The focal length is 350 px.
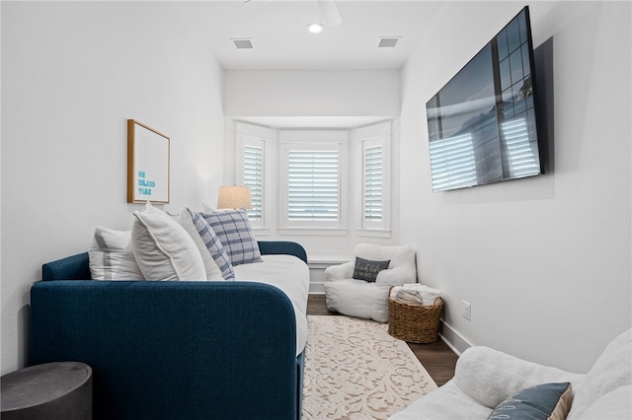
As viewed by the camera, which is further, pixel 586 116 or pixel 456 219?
pixel 456 219

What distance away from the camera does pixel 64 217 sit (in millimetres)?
1578

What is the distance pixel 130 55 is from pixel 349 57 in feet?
8.30

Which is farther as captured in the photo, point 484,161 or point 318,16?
point 318,16

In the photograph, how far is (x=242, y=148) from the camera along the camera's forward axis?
459 cm

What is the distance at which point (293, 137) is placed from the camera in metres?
4.93

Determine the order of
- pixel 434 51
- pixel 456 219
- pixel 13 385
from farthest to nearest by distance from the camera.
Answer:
pixel 434 51 → pixel 456 219 → pixel 13 385

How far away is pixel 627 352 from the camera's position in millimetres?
809

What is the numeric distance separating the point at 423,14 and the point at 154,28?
222 centimetres

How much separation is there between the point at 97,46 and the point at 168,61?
96cm

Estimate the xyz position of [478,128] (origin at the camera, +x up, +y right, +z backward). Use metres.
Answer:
(0.49, 0.98, -2.11)

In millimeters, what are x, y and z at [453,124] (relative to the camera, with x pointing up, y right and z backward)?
(604, 974, -2479)

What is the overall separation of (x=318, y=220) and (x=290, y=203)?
0.45m

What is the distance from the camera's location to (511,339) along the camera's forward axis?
75.5 inches

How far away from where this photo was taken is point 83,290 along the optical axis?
128 centimetres

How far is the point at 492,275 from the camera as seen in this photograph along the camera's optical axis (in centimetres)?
212

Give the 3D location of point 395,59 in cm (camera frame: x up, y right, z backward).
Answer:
(175, 92, -407)

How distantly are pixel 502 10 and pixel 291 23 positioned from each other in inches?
74.4

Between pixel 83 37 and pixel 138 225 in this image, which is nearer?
pixel 138 225

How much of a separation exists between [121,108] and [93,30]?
1.40ft

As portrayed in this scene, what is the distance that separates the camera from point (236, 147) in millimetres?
4535

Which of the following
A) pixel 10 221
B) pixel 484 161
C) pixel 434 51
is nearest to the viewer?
pixel 10 221

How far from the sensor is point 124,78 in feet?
6.82
